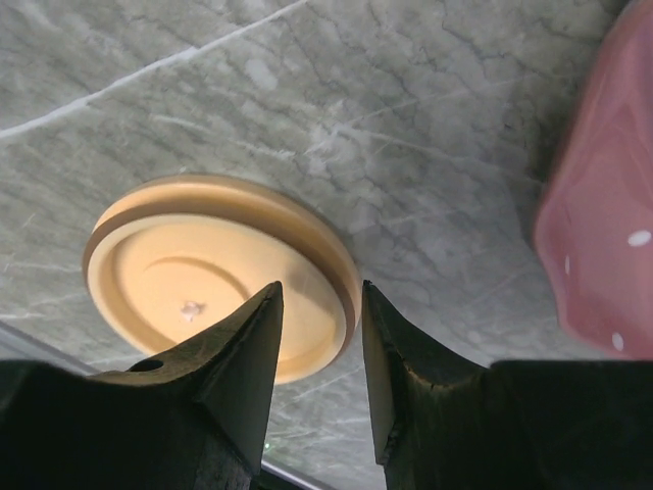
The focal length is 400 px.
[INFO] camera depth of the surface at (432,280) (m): 0.16
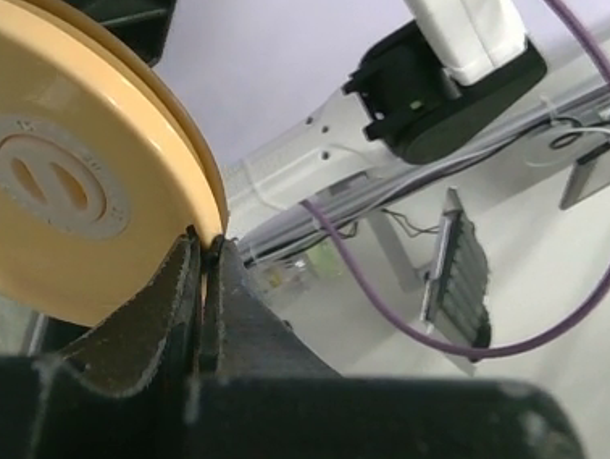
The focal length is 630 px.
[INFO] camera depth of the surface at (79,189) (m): 0.14
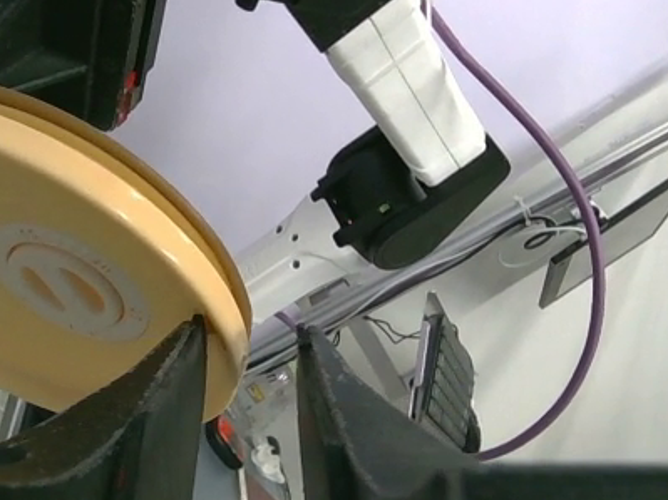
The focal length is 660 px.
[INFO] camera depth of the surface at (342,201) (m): 0.52
